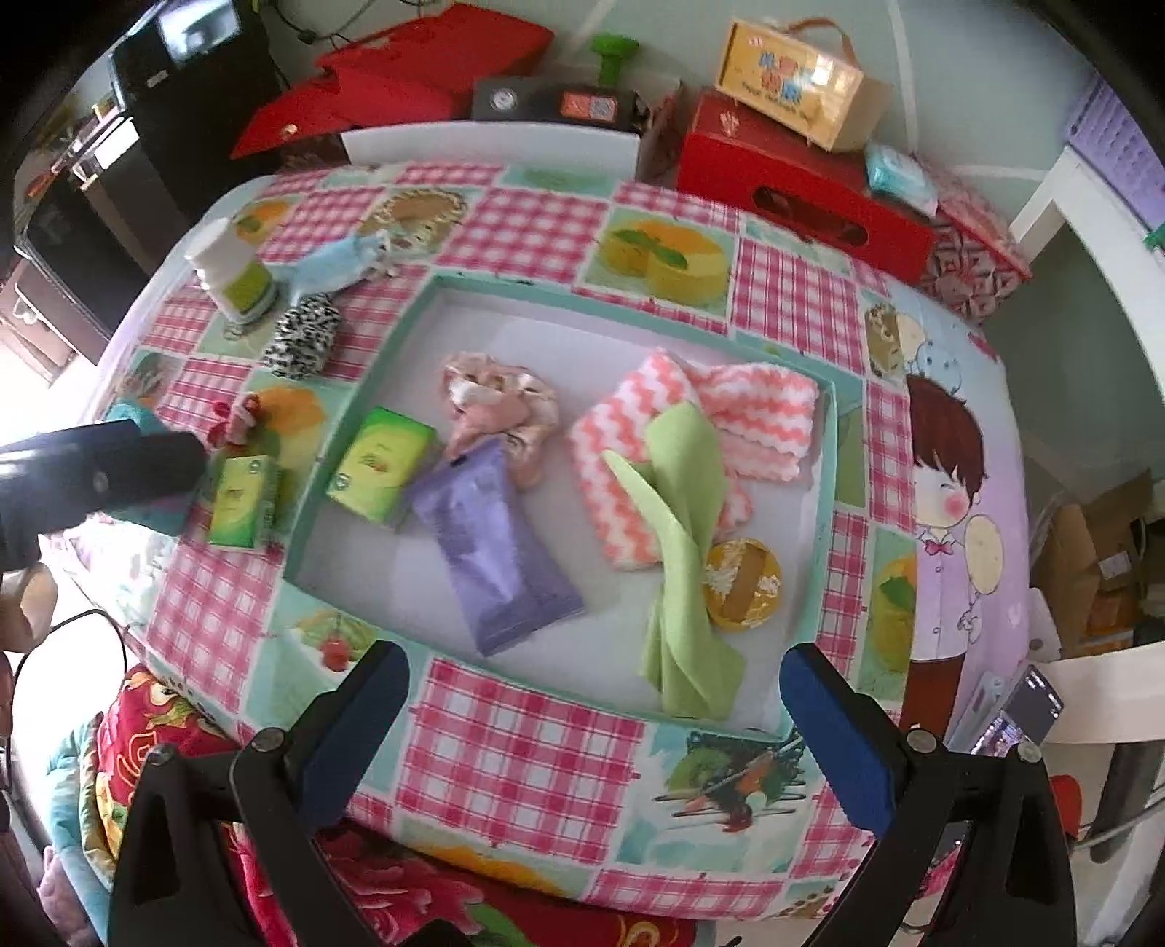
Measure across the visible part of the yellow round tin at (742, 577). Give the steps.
True size ≈ 5.1 cm
Endpoints: (742, 537), (742, 631)
Size in the image = 631 − 537 = 94 px
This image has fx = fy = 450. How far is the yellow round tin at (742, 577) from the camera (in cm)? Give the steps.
Depth = focal length × true size ÷ size in the image = 450 × 5.1 ÷ 94 = 24.4 cm
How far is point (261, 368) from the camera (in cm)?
28.3
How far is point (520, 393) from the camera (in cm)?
25.2
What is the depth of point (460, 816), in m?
0.20
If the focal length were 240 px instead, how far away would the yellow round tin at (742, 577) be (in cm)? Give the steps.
Depth = focal length × true size ÷ size in the image = 240 × 5.1 ÷ 94 = 13.0 cm
